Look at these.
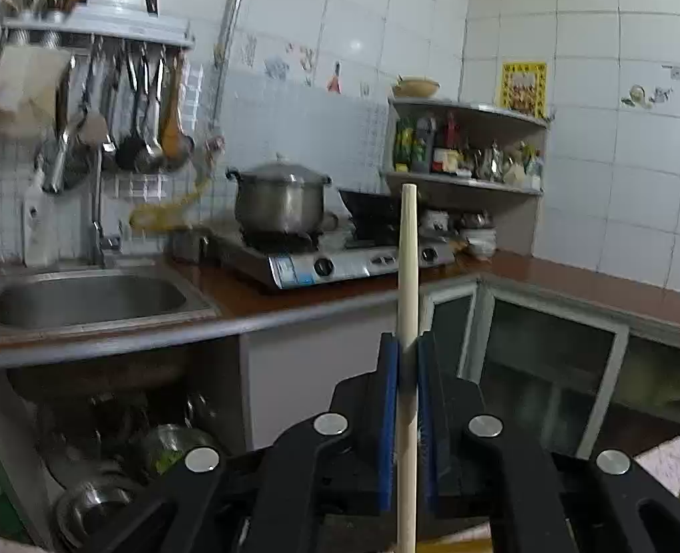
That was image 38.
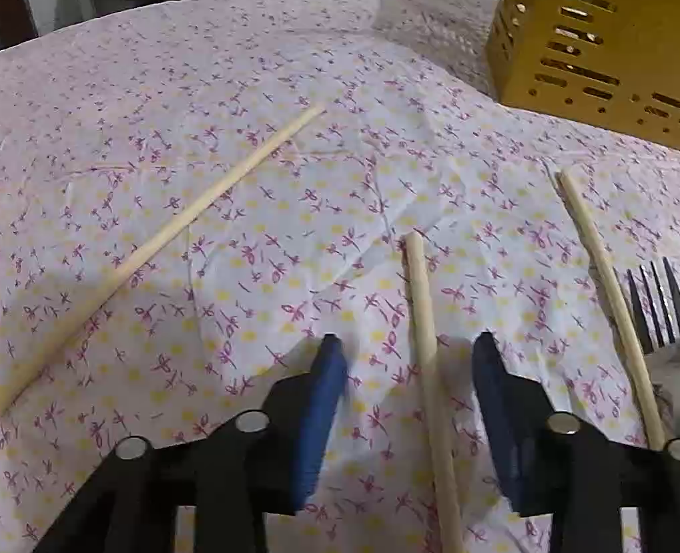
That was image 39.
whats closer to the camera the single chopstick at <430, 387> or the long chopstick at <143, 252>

The single chopstick

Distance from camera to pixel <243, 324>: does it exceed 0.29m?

No

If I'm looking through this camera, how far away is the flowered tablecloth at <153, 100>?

Approximately 0.19m

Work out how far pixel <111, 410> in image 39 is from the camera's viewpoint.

Approximately 0.11m

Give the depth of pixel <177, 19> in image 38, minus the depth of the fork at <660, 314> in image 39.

0.88m

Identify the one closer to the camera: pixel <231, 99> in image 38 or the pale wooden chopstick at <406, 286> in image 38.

The pale wooden chopstick at <406, 286> in image 38

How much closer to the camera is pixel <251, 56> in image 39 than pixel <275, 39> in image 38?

1.04m

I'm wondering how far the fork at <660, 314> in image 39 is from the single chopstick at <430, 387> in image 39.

Approximately 0.10m

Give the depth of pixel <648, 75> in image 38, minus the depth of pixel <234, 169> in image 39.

1.06m

